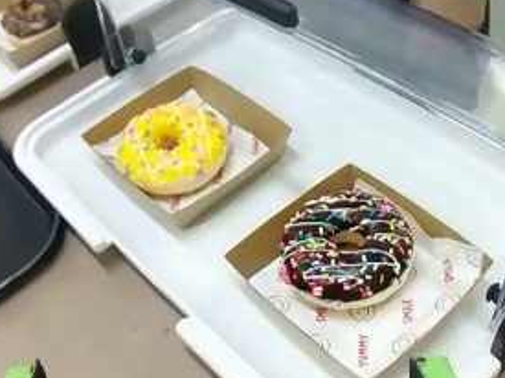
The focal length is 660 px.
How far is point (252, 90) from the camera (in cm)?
64.1
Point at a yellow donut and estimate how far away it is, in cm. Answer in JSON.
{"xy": [173, 147], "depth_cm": 57.4}
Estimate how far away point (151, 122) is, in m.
0.56
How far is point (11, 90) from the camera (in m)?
0.66
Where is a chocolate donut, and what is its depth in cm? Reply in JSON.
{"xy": [349, 243], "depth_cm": 47.5}
